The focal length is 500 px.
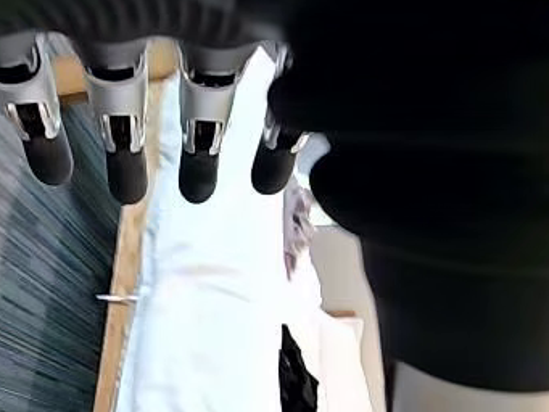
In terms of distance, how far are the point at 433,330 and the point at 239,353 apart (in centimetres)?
75.1

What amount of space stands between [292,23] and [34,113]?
3.76 inches

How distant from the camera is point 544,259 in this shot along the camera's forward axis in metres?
0.07

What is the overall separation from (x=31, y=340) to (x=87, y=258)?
27.2cm

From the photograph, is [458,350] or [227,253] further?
[227,253]

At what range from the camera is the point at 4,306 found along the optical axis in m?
0.90

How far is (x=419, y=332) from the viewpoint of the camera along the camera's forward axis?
8.8 centimetres

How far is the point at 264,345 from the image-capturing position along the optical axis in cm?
81.8

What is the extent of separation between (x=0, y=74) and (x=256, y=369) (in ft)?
2.41

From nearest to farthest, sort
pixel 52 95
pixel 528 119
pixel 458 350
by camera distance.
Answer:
pixel 528 119 < pixel 458 350 < pixel 52 95

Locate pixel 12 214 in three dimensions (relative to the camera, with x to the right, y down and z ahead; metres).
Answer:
(-0.510, 0.013, 0.942)

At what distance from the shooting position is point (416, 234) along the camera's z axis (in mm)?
77

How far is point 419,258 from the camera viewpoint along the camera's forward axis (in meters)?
0.08

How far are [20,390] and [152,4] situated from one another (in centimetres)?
104.9

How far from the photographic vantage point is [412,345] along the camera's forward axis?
0.297 ft

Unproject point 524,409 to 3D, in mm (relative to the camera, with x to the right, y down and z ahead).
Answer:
(44, 36, 90)

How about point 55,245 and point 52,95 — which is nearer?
point 52,95

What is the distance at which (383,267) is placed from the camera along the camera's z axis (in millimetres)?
86

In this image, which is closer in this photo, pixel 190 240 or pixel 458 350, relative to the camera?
pixel 458 350

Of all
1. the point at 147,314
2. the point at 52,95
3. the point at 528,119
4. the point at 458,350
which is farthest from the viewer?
the point at 147,314

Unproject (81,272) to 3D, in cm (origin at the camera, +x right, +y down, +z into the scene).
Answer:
(-46.1, 15.5, 115.2)

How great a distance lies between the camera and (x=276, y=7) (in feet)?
0.22
